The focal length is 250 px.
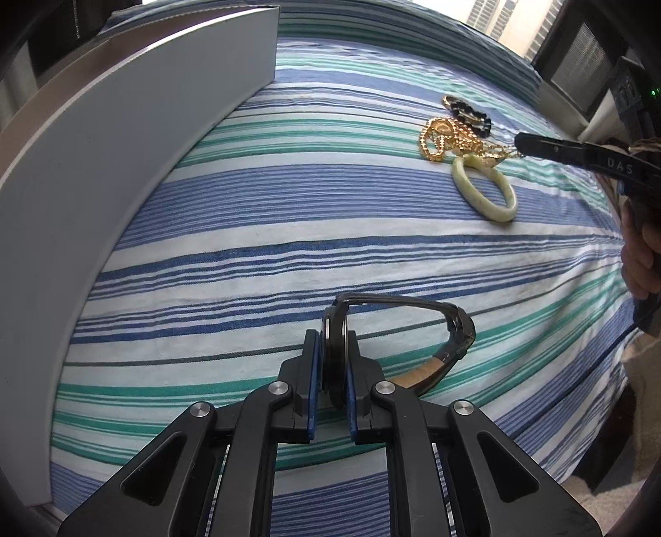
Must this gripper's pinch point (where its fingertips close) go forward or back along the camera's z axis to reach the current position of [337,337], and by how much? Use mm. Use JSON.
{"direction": "back", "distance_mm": 35}

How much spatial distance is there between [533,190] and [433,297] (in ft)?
0.803

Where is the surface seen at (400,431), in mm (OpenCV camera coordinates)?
(19, 42, 57)

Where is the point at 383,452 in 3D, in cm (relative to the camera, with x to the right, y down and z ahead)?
(2.9, 9.4, 10.6)

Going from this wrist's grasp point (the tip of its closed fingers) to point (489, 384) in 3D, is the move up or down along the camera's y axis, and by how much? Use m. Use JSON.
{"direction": "down", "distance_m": 0.036}

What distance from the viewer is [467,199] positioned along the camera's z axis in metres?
0.189

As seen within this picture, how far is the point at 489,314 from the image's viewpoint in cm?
15.0

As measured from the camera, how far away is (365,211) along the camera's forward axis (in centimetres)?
16.6

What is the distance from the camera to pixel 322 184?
171 mm

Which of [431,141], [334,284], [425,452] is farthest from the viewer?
[431,141]

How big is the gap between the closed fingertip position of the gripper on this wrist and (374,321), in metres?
0.027

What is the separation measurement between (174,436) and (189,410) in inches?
0.46

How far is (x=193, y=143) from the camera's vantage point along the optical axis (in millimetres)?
167

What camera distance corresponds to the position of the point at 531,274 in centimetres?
17.2

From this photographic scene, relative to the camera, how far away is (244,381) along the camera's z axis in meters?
0.113

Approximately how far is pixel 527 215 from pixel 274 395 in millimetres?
282

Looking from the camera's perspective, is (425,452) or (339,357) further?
(339,357)

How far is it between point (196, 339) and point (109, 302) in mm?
67

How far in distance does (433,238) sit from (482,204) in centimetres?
6.8

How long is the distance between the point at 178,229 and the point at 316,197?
0.093m

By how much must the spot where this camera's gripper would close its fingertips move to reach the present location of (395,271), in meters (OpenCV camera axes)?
(0.041, -0.036, 0.020)

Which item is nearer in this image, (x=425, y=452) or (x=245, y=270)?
(x=425, y=452)

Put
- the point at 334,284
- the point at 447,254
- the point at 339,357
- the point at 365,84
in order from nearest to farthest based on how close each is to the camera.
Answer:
the point at 339,357, the point at 334,284, the point at 447,254, the point at 365,84

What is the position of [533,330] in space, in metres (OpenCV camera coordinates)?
(0.159, 0.045, 0.146)

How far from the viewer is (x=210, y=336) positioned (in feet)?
0.389

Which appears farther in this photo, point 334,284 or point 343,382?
point 334,284

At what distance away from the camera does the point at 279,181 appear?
0.545 feet
